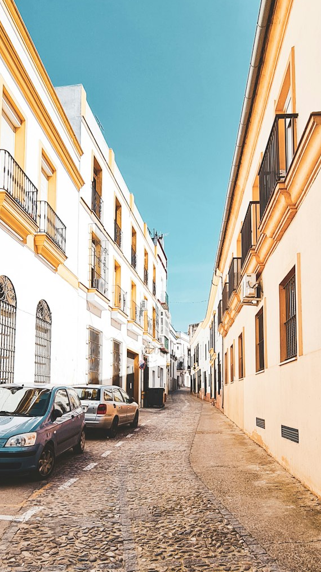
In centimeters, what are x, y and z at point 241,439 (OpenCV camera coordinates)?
(204, 387, 1190)

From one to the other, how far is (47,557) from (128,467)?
4.36 meters

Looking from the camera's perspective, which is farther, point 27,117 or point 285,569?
point 27,117

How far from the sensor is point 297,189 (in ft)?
22.9

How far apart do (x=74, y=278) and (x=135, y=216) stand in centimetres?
1213

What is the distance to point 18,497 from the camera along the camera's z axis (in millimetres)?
5711

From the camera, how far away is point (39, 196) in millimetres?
14073

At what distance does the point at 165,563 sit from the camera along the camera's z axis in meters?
3.55

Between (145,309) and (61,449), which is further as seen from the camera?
(145,309)

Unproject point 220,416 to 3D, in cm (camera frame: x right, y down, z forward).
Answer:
(260, 565, 2067)

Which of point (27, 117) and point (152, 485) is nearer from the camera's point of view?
point (152, 485)

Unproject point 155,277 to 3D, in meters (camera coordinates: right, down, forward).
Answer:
(-0.38, -0.46, 36.47)

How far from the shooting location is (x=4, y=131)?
11946mm

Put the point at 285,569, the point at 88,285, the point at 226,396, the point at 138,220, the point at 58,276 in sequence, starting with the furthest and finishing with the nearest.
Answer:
1. the point at 138,220
2. the point at 226,396
3. the point at 88,285
4. the point at 58,276
5. the point at 285,569

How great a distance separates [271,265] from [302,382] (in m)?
3.50

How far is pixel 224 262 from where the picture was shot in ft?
76.1

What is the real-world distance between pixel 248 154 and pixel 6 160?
239 inches

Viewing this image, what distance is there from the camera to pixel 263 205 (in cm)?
932

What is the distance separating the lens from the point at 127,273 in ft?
82.5

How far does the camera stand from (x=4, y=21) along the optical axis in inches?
446

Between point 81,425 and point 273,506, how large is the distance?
199 inches

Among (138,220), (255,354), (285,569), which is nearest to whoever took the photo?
(285,569)

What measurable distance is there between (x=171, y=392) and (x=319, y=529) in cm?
5041
